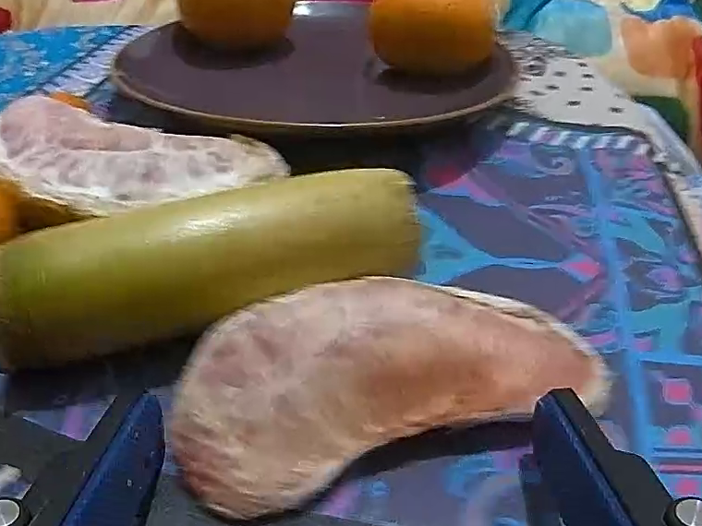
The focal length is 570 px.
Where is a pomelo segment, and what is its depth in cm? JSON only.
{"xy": [373, 386], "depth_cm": 11.7}
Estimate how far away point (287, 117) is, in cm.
23.2
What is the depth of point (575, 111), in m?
0.260
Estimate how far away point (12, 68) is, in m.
0.306
